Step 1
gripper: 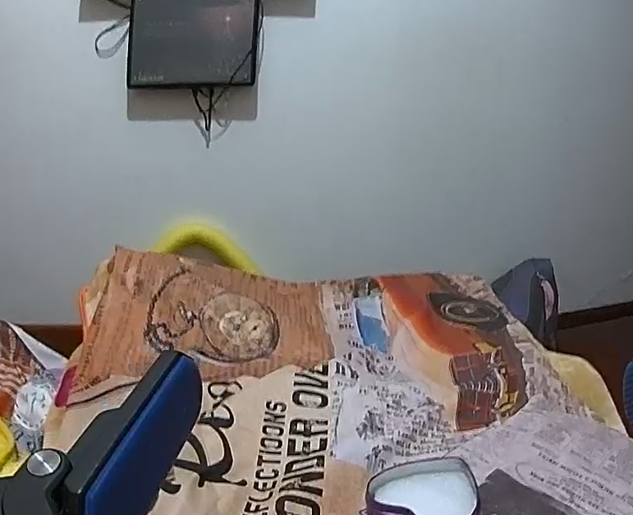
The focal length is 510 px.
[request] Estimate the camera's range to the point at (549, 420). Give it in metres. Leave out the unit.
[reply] 0.52
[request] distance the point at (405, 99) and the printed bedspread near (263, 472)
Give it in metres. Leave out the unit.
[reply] 1.35
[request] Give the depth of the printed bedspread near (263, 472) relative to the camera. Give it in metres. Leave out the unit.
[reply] 0.46
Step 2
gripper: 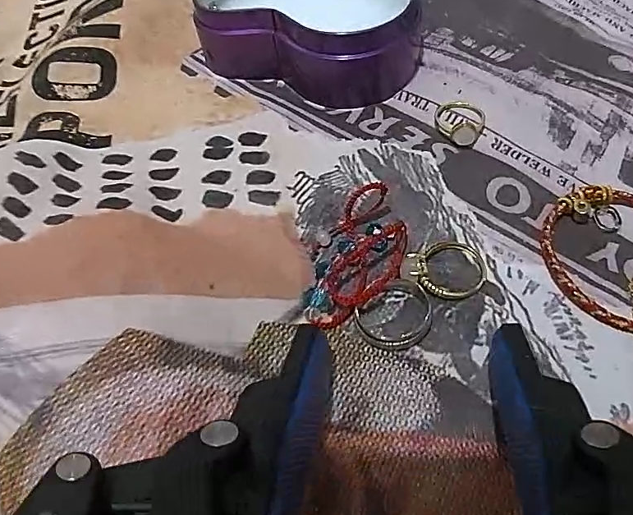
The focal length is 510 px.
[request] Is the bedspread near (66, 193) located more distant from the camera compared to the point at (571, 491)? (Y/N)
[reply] Y
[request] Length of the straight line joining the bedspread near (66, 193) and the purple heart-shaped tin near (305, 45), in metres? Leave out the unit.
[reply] 0.10
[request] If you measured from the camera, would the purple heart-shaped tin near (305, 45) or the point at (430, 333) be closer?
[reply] point at (430, 333)
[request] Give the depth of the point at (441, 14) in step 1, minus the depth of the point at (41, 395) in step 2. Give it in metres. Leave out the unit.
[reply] 1.37
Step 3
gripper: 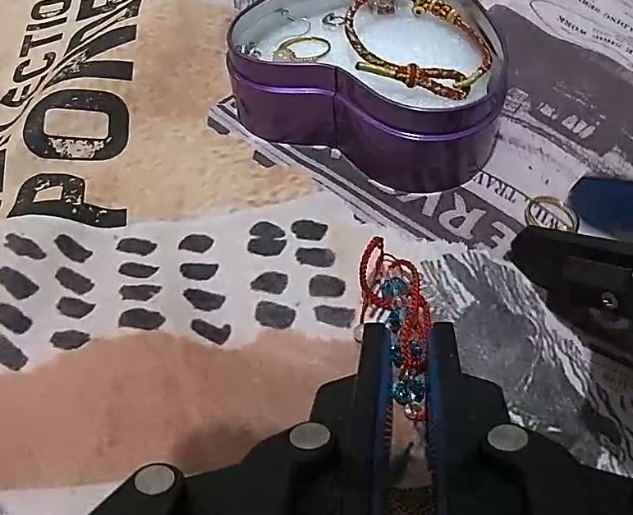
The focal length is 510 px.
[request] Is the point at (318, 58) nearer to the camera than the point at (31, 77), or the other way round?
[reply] point at (318, 58)
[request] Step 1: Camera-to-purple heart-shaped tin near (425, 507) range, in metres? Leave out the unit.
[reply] 0.38
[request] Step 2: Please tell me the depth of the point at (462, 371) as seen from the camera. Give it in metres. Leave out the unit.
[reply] 0.13
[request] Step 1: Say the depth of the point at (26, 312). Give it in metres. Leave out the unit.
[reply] 1.55
